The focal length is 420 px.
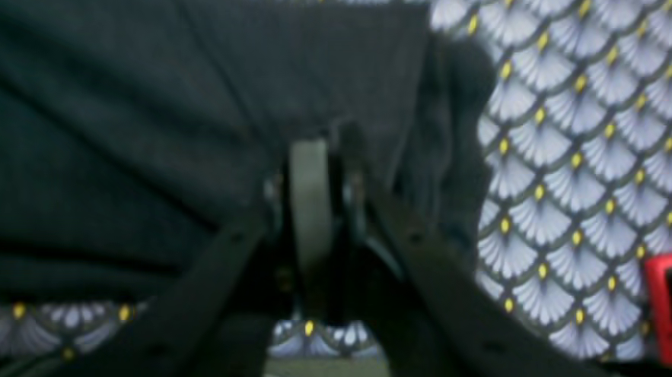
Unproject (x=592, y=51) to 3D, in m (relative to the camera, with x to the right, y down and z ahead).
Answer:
(0.133, -0.071, 0.221)

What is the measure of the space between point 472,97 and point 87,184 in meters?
0.175

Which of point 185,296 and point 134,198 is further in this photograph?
point 134,198

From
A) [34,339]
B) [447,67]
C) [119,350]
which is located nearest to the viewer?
[119,350]

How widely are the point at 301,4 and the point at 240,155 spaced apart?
0.078 metres

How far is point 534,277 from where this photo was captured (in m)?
0.206

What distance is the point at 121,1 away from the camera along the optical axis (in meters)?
0.176

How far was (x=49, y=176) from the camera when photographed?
0.166m

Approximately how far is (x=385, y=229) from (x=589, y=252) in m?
0.172

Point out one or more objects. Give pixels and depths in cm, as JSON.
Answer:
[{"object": "T-shirt", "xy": [69, 121], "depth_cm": 16.2}]

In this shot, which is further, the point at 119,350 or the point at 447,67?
the point at 447,67

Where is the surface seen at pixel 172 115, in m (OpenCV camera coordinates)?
(-0.065, -0.029, 0.164)

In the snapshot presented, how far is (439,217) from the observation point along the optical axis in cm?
19.3

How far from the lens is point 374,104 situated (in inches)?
7.07

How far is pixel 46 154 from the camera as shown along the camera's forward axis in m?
0.167

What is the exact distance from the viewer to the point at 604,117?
0.717 feet

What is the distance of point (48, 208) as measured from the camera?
0.164 m
